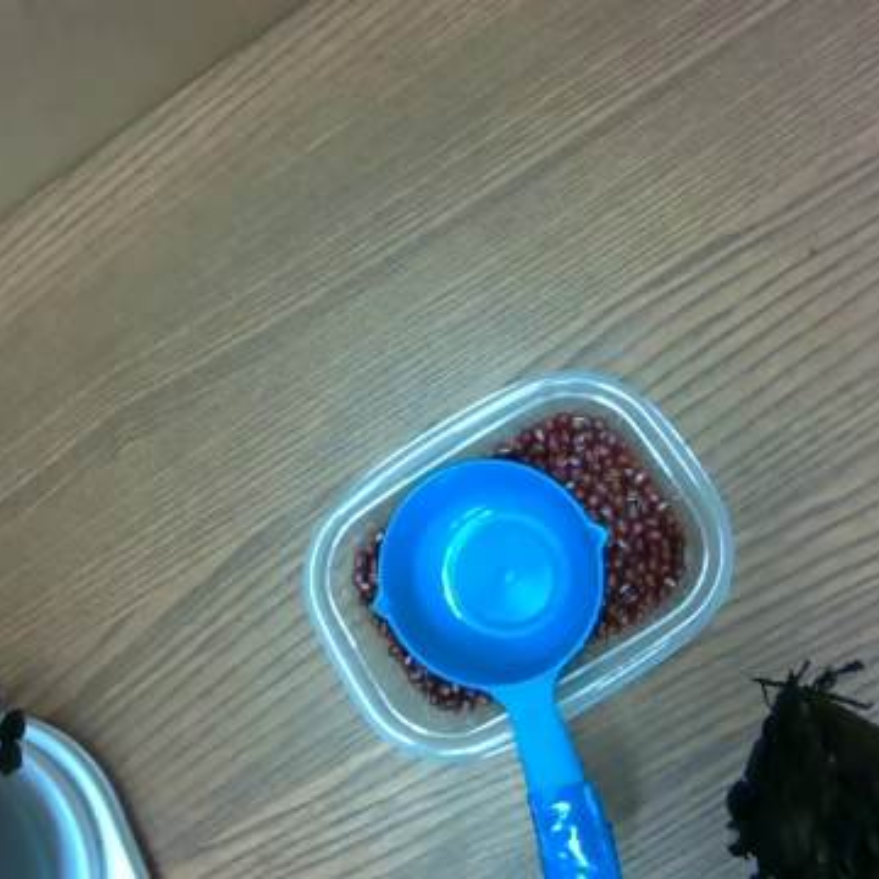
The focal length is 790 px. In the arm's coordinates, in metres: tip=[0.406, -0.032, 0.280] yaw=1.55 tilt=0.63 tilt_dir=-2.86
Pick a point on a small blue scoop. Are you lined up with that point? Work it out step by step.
Small blue scoop: at (494, 540)
Going straight down, the gripper lands at: (504, 621)
Offset right in the image ≈ -0.005 m
Offset up in the image ≈ 0.032 m
Image right, in the arm's axes = (cos(yaw), sin(yaw)) = (cos(1.55), sin(1.55)) = (0.021, 1.000)
Image up, in the arm's axes = (-sin(yaw), cos(yaw)) = (-1.000, 0.021)
Move = offset right × image right + offset up × image up = -0.005 × (0.021, 1.000) + 0.032 × (-1.000, 0.021) = (-0.032, -0.004) m
New position = tip + move = (0.406, -0.032) + (-0.032, -0.004) = (0.374, -0.036) m
Length of the move = √((-0.032)² + (-0.004)²) = 0.032 m
Lined up (within 0.02 m)? 0.032 ≥ 0.02, so no
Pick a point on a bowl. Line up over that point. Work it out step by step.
Bowl: at (433, 733)
Going straight down, the gripper lands at: (504, 621)
Offset right in the image ≈ -0.028 m
Offset up in the image ≈ -0.043 m
Image right, in the arm's axes = (cos(yaw), sin(yaw)) = (cos(1.55), sin(1.55)) = (0.021, 1.000)
Image up, in the arm's axes = (-sin(yaw), cos(yaw)) = (-1.000, 0.021)
Move = offset right × image right + offset up × image up = -0.028 × (0.021, 1.000) + (-0.043) × (-1.000, 0.021) = (0.042, -0.029) m
New position = tip + move = (0.406, -0.032) + (0.042, -0.029) = (0.448, -0.061) m
Length of the move = √(0.042² + (-0.029)²) = 0.051 m
Lined up to begin with (within 0.02 m)? 0.051 ≥ 0.02, so no
